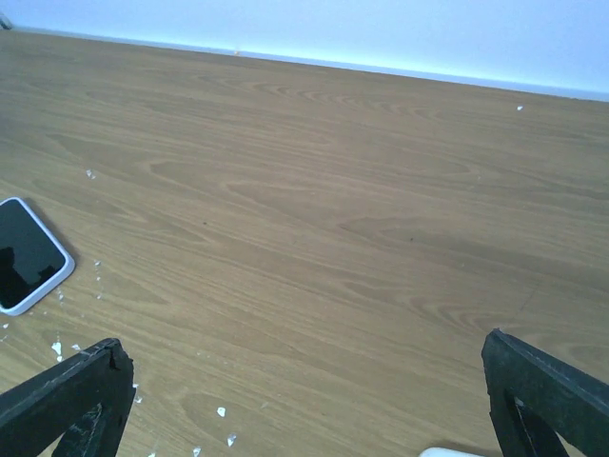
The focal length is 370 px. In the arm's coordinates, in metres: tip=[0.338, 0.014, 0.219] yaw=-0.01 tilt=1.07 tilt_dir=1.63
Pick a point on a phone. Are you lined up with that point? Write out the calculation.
Phone: pixel (36, 264)
Where the gripper would land if it went straight down: (344, 438)
Error right in the image ≈ -0.303 m
Error up in the image ≈ 0.158 m
Image right, in the arm's axes = (cos(yaw), sin(yaw)) = (cos(-0.01), sin(-0.01)) = (1.000, -0.010)
Image up, in the arm's axes = (-sin(yaw), cos(yaw)) = (0.010, 1.000)
Move = error right × image right + error up × image up = -0.303 × (1.000, -0.010) + 0.158 × (0.010, 1.000) = (-0.301, 0.161) m
Goal = tip + move = (0.338, 0.014) + (-0.301, 0.161) = (0.037, 0.175) m
Length of the move = √((-0.301)² + 0.161²) = 0.341 m
Lined up (within 0.02 m)? 0.341 ≥ 0.02, so no
